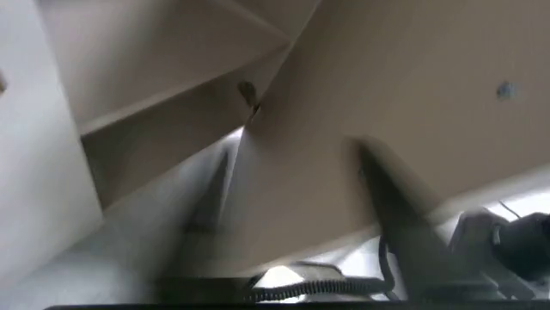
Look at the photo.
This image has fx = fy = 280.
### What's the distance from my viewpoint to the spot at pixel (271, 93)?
21.6 inches

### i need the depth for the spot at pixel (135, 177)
20.7 inches

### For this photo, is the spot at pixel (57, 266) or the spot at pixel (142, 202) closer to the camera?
the spot at pixel (57, 266)

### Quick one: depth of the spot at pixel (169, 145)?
23.1 inches

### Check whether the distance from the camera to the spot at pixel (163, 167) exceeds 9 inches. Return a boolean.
true

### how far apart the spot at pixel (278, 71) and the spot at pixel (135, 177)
13.3 inches

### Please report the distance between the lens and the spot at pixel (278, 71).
21.1 inches

